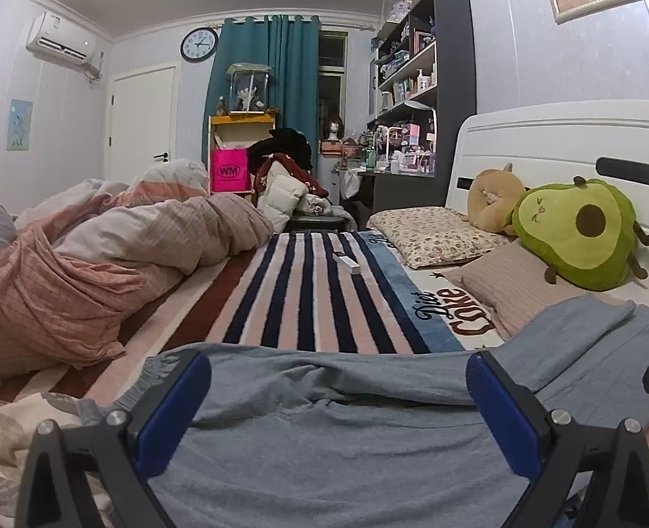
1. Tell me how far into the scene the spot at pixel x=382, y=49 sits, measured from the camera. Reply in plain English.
The spot at pixel x=382, y=49 has a depth from the camera of 220.1 cm.
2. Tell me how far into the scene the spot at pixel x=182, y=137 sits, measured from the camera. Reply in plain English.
The spot at pixel x=182, y=137 has a depth from the camera of 269.6 cm.
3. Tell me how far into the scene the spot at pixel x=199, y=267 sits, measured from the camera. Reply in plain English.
The spot at pixel x=199, y=267 has a depth from the camera of 87.6 cm.
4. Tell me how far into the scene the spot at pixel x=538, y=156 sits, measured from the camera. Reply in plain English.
The spot at pixel x=538, y=156 has a depth from the camera of 82.3 cm.
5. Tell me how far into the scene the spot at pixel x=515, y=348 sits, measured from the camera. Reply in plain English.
The spot at pixel x=515, y=348 has a depth from the camera of 41.7 cm.
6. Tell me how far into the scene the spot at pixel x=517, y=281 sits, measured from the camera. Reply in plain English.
The spot at pixel x=517, y=281 has a depth from the camera of 57.8 cm.
